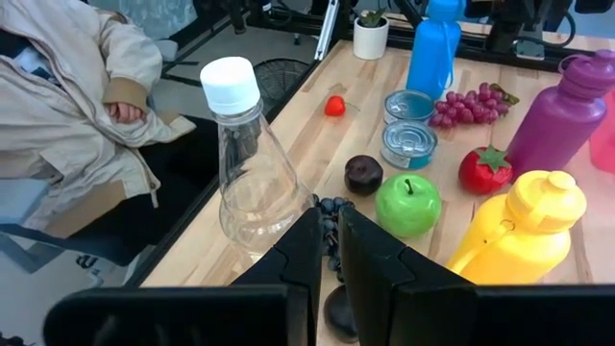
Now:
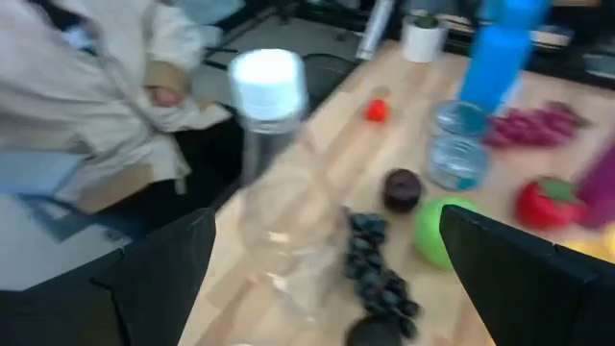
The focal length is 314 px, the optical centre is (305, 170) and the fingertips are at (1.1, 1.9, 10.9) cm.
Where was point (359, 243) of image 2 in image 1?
[329, 224]
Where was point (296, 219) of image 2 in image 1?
[267, 200]
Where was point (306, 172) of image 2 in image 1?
[273, 160]
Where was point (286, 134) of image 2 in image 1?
[249, 124]
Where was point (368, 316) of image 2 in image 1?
[340, 286]
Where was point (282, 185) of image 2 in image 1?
[254, 173]
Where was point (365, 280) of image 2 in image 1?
[336, 255]
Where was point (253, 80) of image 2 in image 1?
[219, 83]
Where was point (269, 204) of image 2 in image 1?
[244, 190]
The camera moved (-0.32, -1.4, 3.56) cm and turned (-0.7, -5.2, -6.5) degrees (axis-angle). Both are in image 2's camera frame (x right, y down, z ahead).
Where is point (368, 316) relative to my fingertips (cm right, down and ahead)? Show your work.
Same point in image 1: (340, 286)
Lens distortion: small
With the camera's turn undone = (340, 286) rotated by (0.7, 5.2, 6.5) degrees = (356, 288)
Parallax in y = 288 - 316 = -28 px
Pixels from centre = 288 - 170 = 118 px
Depth = (focal length * move down - pixels from centre * move ahead) / parallax = (314 * (-1.4) - 118 * 3.56) / (-28) = (-439.6 - 420.08) / (-28) = -859.68 / (-28) = 30.7 cm
Right of the camera = (x - centre x) * depth / focal length = (368 - 305) * 30.7 / 314 = 6.2 cm
Down from the camera = (y - centre y) * depth / focal length = (316 - 170) * 30.7 / 314 = 14.3 cm
From the fingertips = (right, down, depth) - fingertips = (6.2, 14.3, 30.7) - (1.1, 1.9, 10.9) = (5.1, 12.4, 19.8) cm
Is that point where the fingertips would close? no
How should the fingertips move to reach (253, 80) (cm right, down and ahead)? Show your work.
Same point in image 1: (219, 83)
Lens distortion: small
With the camera's turn undone = (219, 83) rotated by (0.7, 5.2, 6.5) degrees = (259, 73)
Parallax in y = 73 - 80 = -7 px, too small to triangulate
Depth: about 13.4 cm
Right of the camera = (x - centre x) * depth / focal length = (253 - 305) * 13.4 / 314 = -2.2 cm
Down from the camera = (y - centre y) * depth / focal length = (80 - 170) * 13.4 / 314 = -3.8 cm
From the fingertips = (right, down, depth) - fingertips = (-2.2, -3.8, 13.4) - (1.1, 1.9, 10.9) = (-3.3, -5.7, 2.5) cm
Is that point where the fingertips would close? no
